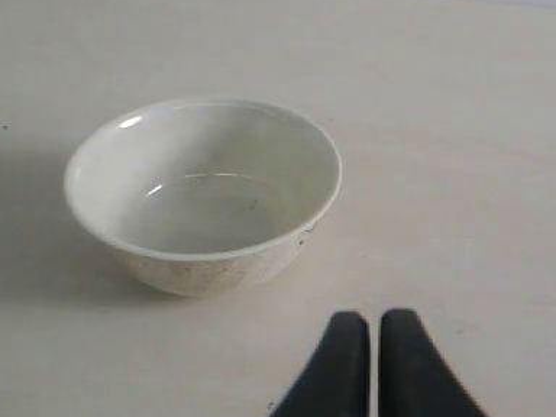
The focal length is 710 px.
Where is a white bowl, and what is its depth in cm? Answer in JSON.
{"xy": [204, 193], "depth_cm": 39.9}
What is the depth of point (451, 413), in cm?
8.4
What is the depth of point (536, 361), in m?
0.337
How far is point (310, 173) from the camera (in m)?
0.374
